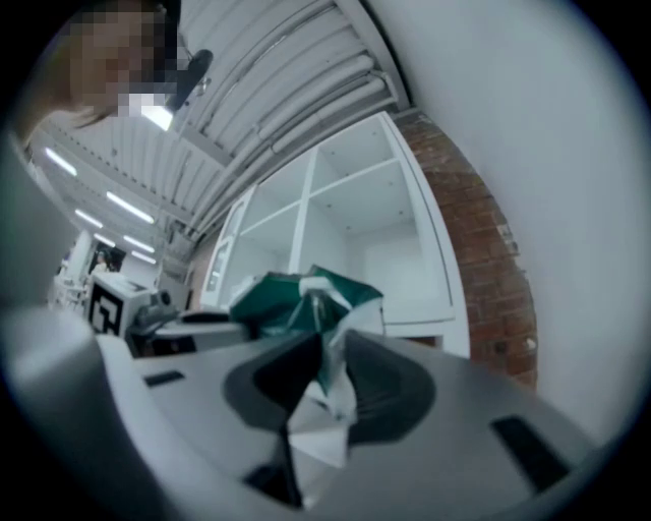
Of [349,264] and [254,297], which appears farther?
[349,264]

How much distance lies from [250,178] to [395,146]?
1587 mm

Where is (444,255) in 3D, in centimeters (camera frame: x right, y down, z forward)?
(16.0, -0.1, 18.3)

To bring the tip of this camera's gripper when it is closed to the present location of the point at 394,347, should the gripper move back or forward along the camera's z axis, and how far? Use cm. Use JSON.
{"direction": "back", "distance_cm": 2.8}

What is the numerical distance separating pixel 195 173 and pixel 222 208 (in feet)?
2.430

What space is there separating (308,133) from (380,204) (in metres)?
1.079

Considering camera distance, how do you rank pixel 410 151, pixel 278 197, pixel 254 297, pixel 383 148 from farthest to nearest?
pixel 278 197 > pixel 383 148 > pixel 410 151 > pixel 254 297

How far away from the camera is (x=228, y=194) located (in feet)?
5.153

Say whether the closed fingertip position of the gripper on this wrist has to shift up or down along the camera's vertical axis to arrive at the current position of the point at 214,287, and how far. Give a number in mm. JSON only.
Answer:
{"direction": "down", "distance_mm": 90}

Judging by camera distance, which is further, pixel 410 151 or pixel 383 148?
pixel 383 148

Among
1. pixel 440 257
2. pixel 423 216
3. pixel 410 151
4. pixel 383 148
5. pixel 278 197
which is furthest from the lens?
pixel 278 197

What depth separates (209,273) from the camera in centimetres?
67.5

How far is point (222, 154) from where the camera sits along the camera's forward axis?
136.2 cm

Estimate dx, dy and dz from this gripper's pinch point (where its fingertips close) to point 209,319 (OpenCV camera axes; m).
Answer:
(-0.140, 0.023, 0.046)

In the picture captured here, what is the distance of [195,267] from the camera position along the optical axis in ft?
7.800

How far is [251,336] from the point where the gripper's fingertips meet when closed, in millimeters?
95

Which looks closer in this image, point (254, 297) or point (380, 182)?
point (254, 297)

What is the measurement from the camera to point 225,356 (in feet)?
0.178

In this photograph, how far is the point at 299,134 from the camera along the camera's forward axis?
973 mm

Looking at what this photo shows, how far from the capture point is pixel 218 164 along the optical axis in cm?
135.0

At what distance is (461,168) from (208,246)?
3239 millimetres

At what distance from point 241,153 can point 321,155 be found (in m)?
1.072

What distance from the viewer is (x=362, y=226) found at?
516 mm

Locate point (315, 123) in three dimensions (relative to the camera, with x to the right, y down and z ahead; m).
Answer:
(-0.090, -0.944, 0.885)

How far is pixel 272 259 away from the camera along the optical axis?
29.35 inches

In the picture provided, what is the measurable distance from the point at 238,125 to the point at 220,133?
26.9cm

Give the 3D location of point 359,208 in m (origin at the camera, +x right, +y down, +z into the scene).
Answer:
(0.092, -0.143, 0.436)
